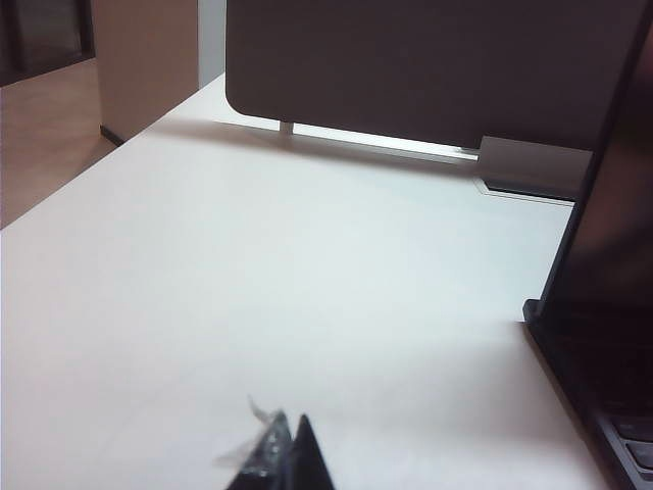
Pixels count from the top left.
- How far apart, point to point, are the surface at (631, 72) and the surface at (18, 346)?
- Around 0.422 meters, point to point.
- What's the camera depth reading for the surface at (257, 225)?
- Roughly 0.473 meters from the viewpoint.
- So is the surface at (114, 404) further from the camera than 0.6 meters, would you say? Yes or no?
- No
- If you stretched a string from the surface at (541, 54) straight to the surface at (377, 38), how long would it be?
- I get 0.233 meters.
- i need the depth for the surface at (541, 54)
- The depth is 0.655 meters.
- At what distance from the camera does the surface at (114, 101) appear?
- Somewhere near 2.294 meters.
- Can you tell how far the surface at (18, 346) is from the camera?
- Depth: 0.292 meters.
